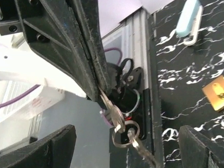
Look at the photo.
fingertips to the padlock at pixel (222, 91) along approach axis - 184mm.
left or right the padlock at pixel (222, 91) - Right.
